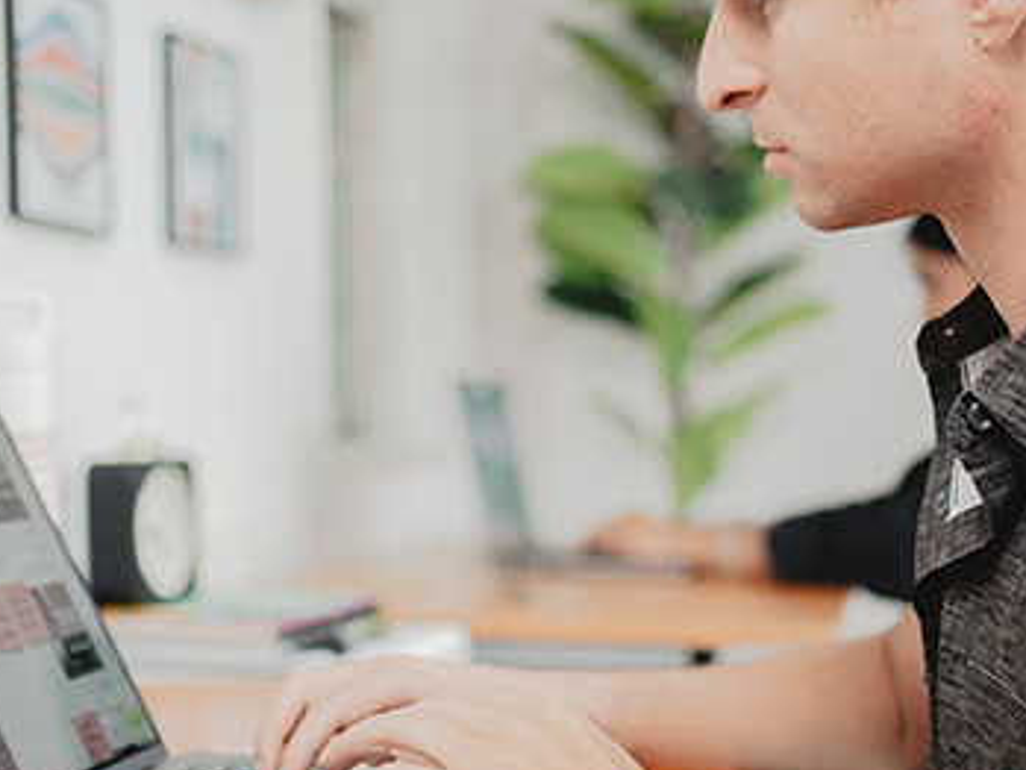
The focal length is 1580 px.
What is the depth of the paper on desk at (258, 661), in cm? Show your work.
Edge pixels: (128, 663), (474, 641)
Real span ≈ 33.4 cm
Apparent span = sqrt((474 - 128)^2 + (663 - 641)^2) = 347 px
Distance = focal length * real span / apparent span = 1580 * 33.4 / 347 = 152.1 cm
